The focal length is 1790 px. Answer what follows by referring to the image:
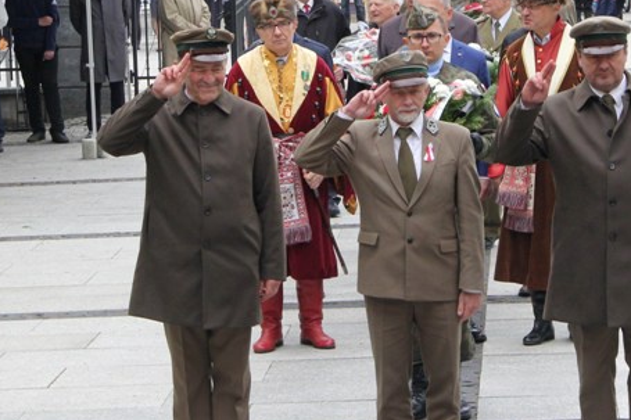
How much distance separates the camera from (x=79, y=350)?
957 centimetres

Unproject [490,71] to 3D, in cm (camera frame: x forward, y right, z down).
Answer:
(979, 96, -76)

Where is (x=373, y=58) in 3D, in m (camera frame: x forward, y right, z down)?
(9.74, 0.32, -0.82)

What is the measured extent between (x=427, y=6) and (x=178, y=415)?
8.69 feet

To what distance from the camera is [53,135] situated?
18643 mm

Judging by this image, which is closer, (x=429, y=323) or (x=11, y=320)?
(x=429, y=323)

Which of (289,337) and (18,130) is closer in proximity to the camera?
(289,337)

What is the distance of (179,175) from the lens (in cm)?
687

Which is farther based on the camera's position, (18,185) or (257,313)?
(18,185)

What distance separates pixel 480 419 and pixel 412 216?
1.52 meters

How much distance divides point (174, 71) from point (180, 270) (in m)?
0.82

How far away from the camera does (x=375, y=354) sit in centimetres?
675

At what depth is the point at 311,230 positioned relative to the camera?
9.22 meters

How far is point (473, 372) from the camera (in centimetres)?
867

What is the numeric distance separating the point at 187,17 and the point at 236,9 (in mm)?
1122

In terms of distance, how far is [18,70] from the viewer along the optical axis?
19157mm

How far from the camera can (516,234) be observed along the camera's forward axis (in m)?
8.95

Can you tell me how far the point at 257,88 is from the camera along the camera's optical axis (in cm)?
913

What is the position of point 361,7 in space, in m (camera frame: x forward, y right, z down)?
(29.61, 0.76, -3.36)

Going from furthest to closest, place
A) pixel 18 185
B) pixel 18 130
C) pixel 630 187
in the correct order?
1. pixel 18 130
2. pixel 18 185
3. pixel 630 187

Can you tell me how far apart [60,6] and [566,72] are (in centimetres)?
1206

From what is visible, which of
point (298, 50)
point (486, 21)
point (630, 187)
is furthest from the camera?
point (486, 21)

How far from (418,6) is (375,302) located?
2.01 metres
